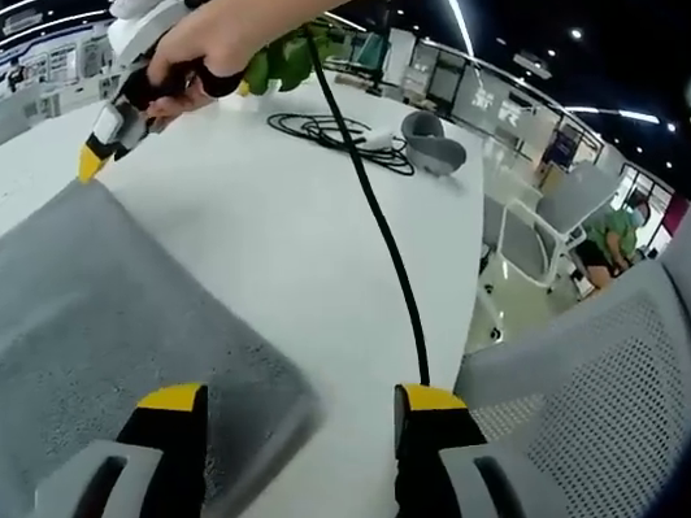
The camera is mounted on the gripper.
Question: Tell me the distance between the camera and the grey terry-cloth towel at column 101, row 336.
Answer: About 12.0 cm.

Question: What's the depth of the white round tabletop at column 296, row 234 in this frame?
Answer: About 25.2 cm.

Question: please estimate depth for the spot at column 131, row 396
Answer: About 10.5 cm.

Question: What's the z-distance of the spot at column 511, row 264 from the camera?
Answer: About 93.5 cm.

